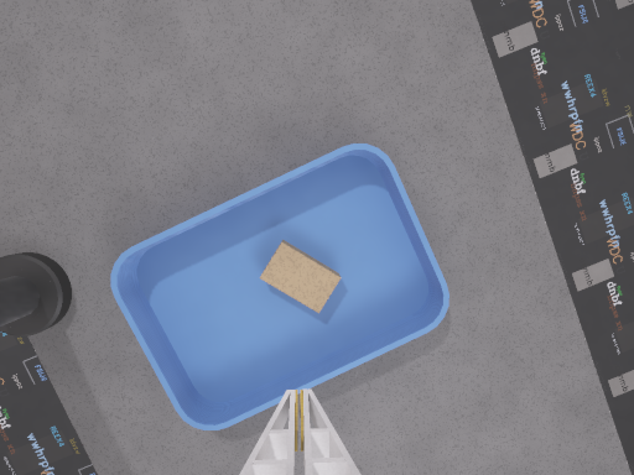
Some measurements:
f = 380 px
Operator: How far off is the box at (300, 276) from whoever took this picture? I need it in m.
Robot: I'd say 0.403m.
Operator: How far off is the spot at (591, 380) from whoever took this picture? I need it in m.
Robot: I'd say 0.462m.
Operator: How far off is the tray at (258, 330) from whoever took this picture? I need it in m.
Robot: I'd say 0.436m.
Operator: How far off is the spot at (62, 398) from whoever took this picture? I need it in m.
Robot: I'd say 0.436m.
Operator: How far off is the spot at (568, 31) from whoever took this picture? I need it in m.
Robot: I'd say 1.116m.
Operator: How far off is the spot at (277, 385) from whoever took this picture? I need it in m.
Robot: I'd say 0.423m.
